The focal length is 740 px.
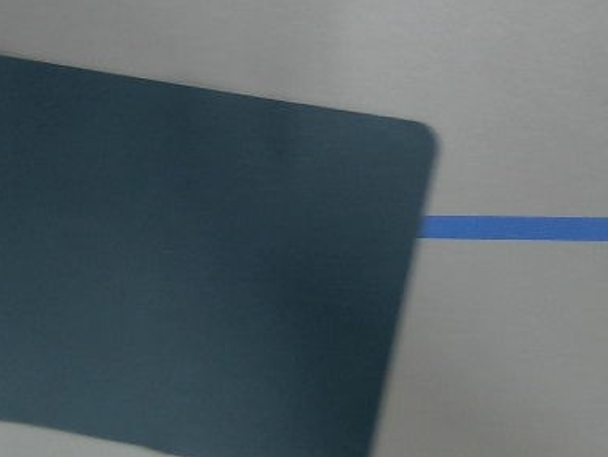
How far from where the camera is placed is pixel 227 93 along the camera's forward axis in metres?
0.300

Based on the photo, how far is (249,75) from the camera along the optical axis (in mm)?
300

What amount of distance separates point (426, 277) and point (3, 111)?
0.620ft

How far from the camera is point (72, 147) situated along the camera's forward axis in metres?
0.299

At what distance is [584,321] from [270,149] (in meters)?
0.150

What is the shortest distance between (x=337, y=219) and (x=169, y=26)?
0.105 metres

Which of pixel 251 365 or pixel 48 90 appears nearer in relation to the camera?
pixel 48 90

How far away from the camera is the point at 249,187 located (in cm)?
30.7

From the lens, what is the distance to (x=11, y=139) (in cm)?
29.6

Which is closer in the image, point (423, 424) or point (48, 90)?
point (48, 90)

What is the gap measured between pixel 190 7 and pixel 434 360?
0.584ft

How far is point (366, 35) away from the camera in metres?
0.300

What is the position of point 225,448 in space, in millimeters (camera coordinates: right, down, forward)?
(-34, 97, 323)

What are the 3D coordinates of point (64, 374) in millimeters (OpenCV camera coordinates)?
(-105, 64, 314)

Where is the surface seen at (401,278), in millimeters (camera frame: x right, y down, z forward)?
(40, 21, 315)

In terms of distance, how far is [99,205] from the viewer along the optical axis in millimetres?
304

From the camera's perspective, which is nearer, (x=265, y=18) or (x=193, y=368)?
(x=265, y=18)

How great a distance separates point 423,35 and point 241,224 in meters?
0.106

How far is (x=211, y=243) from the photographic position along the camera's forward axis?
0.310 metres

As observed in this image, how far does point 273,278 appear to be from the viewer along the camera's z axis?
0.313 m

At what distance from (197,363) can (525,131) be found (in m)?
0.167
